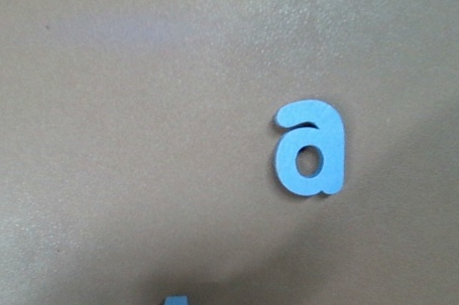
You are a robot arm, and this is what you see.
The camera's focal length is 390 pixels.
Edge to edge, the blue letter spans 0.9 in.
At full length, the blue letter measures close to 1.3 in.
